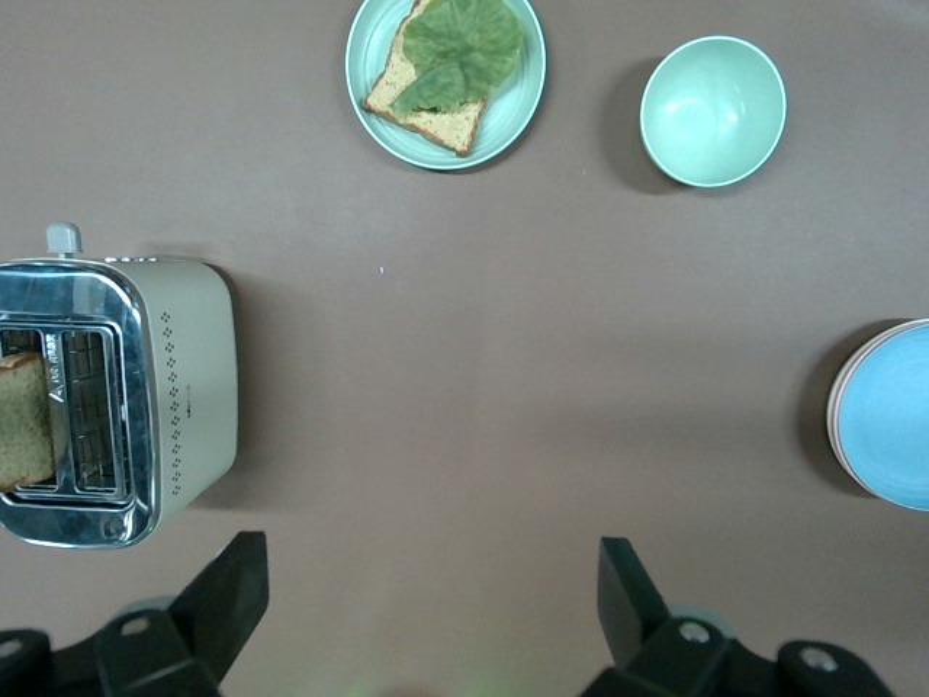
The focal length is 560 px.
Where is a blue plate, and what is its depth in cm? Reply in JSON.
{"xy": [887, 421], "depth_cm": 58.7}
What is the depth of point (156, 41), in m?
0.582
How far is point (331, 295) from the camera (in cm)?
61.9
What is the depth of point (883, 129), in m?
0.566
